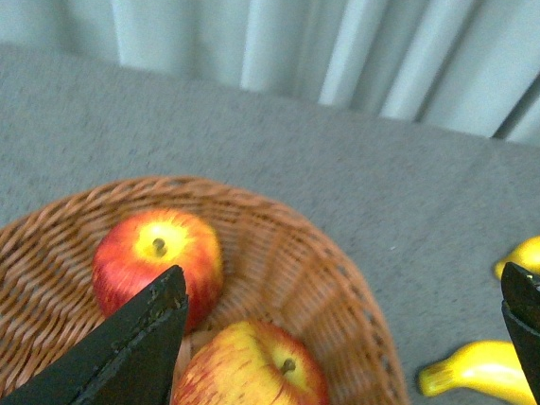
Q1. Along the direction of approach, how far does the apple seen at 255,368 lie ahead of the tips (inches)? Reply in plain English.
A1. Ignoring sideways offset, the apple seen at 255,368 is ahead of the fingertips along the tool axis by 0.9 in.

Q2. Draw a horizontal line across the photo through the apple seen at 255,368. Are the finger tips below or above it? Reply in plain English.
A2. The finger tips appear above the apple seen at 255,368 in the photo.

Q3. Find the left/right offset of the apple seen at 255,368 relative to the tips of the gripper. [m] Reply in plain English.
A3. I need to move sideways to line up with the apple seen at 255,368, and the move is 0.030 m to the left.

